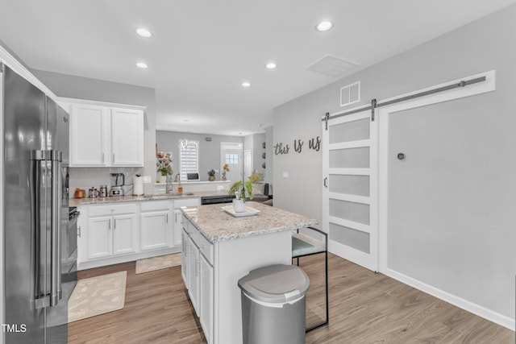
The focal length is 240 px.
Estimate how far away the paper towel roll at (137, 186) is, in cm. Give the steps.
Edge pixels: (138, 174), (138, 196)
Physical span ~ 34.3 cm
Apparent span = 196 - 174 = 22 px
Distance from the camera = focal length * physical span / apparent span = 240 * 34.3 / 22 = 374.2 cm
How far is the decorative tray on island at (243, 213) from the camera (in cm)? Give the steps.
Edge pixels: (222, 210), (260, 211)
Physical span ~ 35.7 cm
Apparent span = sqrt((260 - 222)**2 + (211 - 210)**2) = 38 px
Distance from the camera = focal length * physical span / apparent span = 240 * 35.7 / 38 = 225.5 cm
